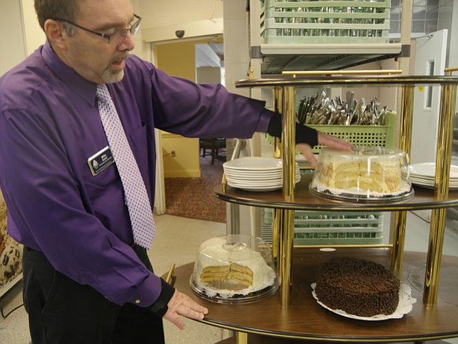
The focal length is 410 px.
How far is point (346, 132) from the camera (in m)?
1.744
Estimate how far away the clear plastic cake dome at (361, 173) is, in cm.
121.0
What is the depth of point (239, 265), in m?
1.413
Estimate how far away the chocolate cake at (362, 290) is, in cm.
128.7
